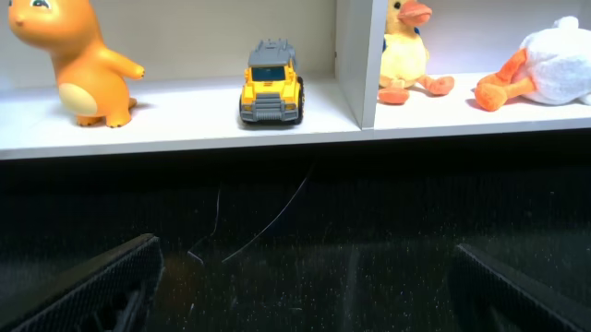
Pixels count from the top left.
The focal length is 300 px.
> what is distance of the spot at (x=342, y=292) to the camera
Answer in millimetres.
252 millimetres
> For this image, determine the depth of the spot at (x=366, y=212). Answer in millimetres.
333 millimetres
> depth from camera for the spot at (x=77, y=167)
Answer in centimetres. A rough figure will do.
44 centimetres
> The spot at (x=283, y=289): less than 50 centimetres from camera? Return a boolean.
True
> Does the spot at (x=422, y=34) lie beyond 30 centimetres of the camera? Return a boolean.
True
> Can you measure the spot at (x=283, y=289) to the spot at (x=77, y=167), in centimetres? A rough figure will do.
37 centimetres
